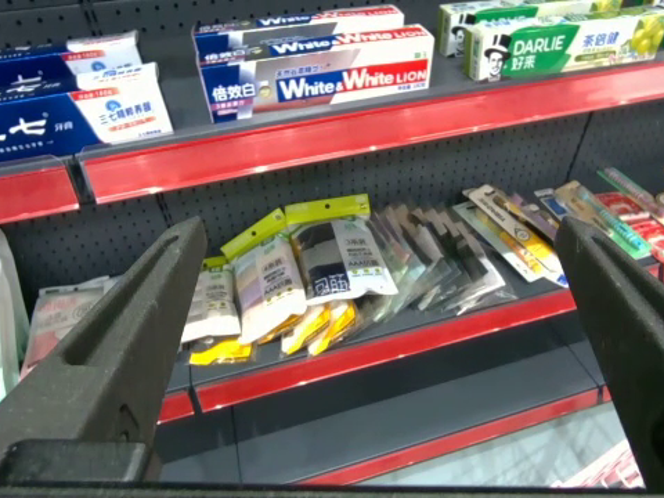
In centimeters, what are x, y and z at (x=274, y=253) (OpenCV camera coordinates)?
(-9.4, 0.9, 76.8)

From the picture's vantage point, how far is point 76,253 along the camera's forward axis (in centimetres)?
80.4

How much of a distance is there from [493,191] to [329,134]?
1.896ft

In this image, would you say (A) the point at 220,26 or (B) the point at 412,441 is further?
(B) the point at 412,441

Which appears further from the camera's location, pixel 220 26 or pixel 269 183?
pixel 269 183

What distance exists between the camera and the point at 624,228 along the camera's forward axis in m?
0.842

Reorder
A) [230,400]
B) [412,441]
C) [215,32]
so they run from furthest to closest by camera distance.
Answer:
1. [412,441]
2. [230,400]
3. [215,32]

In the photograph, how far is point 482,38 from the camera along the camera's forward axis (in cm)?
44.3

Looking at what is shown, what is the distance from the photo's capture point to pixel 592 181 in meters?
0.968

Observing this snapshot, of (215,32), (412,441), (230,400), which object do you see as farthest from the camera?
(412,441)

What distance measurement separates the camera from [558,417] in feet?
3.455

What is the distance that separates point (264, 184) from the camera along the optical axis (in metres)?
0.813

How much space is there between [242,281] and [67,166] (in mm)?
407

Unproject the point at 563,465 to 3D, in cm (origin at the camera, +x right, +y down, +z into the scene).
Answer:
(53.2, 49.7, 104.4)

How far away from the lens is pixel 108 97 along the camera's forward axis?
38.9cm

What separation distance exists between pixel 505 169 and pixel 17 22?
2.700ft

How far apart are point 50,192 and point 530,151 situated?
2.718 ft

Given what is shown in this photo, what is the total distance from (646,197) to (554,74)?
2.006 feet

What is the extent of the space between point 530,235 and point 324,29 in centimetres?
56.1

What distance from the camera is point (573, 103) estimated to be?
48.6 centimetres

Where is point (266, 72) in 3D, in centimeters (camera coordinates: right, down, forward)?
(-5.8, -15.7, 41.3)

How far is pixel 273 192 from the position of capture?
2.708 ft

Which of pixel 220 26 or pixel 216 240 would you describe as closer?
pixel 220 26
